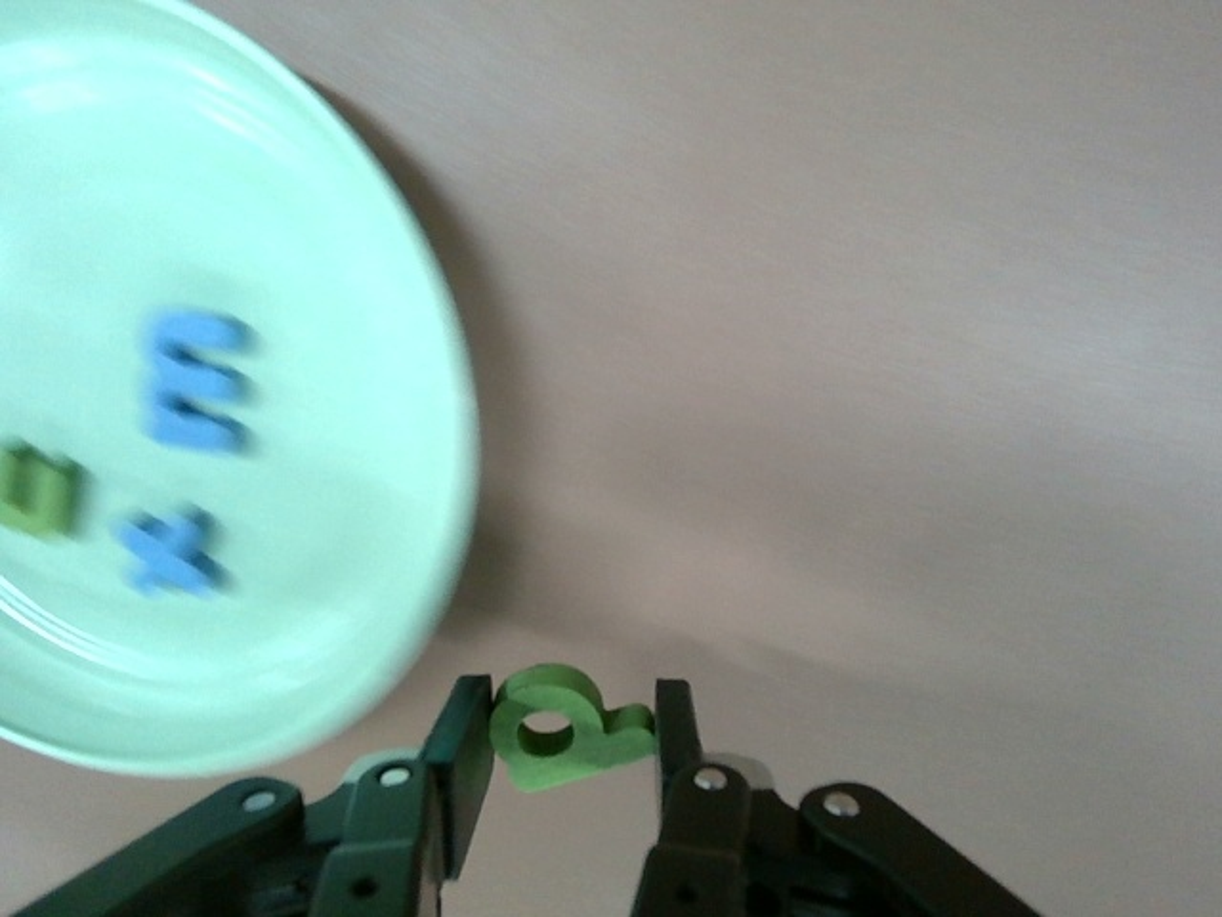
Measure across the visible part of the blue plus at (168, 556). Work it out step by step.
Real size ≈ 1.9 cm
Edges: (165, 520), (172, 586)
Size in the image = √((172 - 165)² + (586 - 520)²) = 66 px
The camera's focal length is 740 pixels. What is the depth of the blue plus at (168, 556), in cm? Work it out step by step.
Depth = focal length · real size / size in the image = 740 · 1.9 / 66 = 21.3 cm
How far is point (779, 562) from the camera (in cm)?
20.2
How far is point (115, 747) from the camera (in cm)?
20.8
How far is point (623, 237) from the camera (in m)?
0.18
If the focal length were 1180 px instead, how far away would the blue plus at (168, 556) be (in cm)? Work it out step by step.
Depth = focal length · real size / size in the image = 1180 · 1.9 / 66 = 34.0 cm
